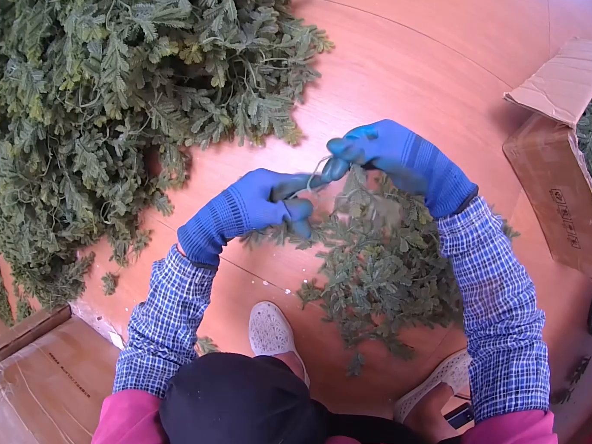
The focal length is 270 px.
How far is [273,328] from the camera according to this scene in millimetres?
500

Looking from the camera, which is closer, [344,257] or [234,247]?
[344,257]

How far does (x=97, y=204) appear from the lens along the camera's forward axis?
510 mm

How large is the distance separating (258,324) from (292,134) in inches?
14.54

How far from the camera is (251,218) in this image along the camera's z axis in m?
0.276

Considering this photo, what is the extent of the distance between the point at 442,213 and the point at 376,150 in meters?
0.096

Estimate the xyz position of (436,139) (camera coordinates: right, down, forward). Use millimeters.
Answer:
(263, -157, 433)

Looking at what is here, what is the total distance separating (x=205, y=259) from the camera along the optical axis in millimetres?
282

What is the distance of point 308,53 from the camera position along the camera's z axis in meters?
0.412

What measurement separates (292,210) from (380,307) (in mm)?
270

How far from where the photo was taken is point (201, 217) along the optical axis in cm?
27.0

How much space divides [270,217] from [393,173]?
14.0 centimetres

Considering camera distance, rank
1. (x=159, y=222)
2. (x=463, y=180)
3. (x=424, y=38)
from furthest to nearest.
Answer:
(x=159, y=222)
(x=424, y=38)
(x=463, y=180)

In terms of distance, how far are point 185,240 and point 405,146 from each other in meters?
0.246

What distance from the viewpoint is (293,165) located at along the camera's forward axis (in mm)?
490

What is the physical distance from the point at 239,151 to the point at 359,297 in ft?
1.166

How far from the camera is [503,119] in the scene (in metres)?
0.378

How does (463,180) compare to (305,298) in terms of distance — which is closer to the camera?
(463,180)

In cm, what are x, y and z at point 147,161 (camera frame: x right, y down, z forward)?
(-32.6, -13.7, 50.9)

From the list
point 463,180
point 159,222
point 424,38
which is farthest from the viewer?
point 159,222

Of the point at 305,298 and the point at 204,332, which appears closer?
the point at 305,298

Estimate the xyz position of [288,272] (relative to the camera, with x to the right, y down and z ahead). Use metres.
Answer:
(-0.015, 0.098, 0.512)

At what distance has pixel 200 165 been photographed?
0.524 m
